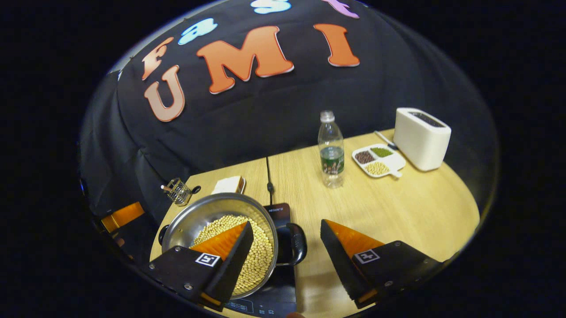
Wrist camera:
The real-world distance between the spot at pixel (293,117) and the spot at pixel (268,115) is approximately 110 millimetres.
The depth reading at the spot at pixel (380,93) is 518 millimetres.
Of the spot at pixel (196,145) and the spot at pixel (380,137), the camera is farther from the spot at pixel (196,145).
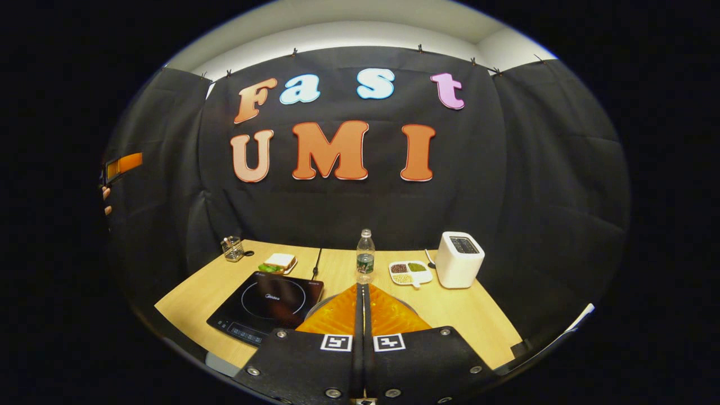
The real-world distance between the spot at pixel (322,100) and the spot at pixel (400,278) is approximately 966 millimetres.
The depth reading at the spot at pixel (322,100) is 743 millimetres.
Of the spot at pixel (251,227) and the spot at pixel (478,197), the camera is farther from the spot at pixel (251,227).
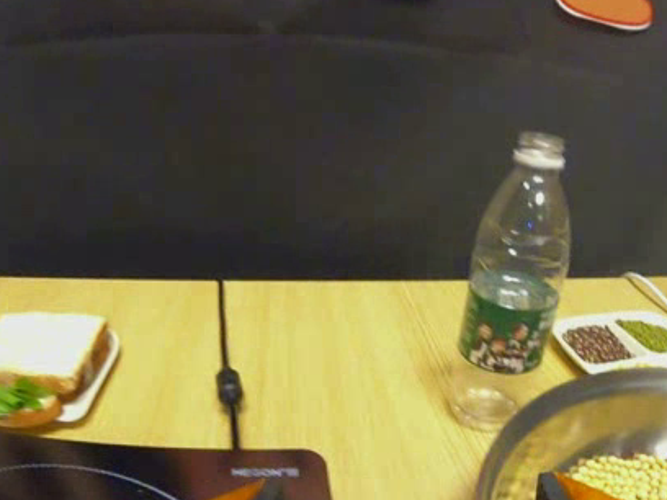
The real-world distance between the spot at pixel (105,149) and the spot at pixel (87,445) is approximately 442 millimetres.
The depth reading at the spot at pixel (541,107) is 604 millimetres.
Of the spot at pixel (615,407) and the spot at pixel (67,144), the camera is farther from the spot at pixel (67,144).
